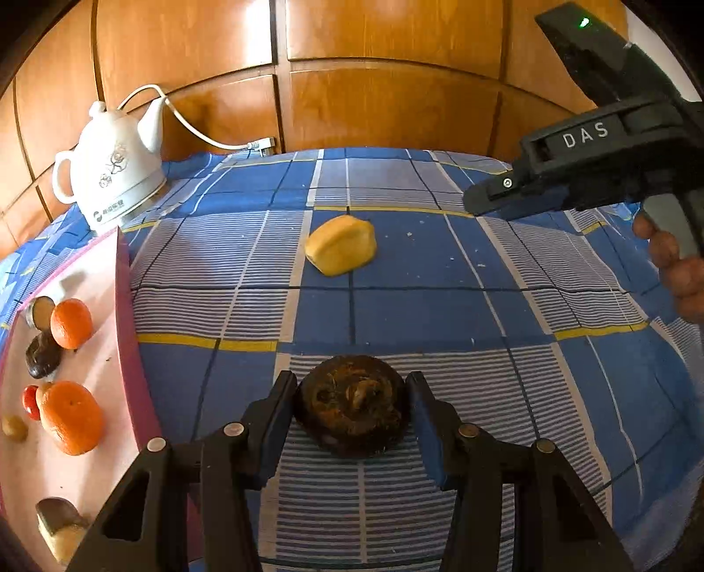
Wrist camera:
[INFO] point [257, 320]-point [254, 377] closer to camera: point [254, 377]
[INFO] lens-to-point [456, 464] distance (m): 0.061
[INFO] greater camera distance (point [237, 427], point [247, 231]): point [247, 231]
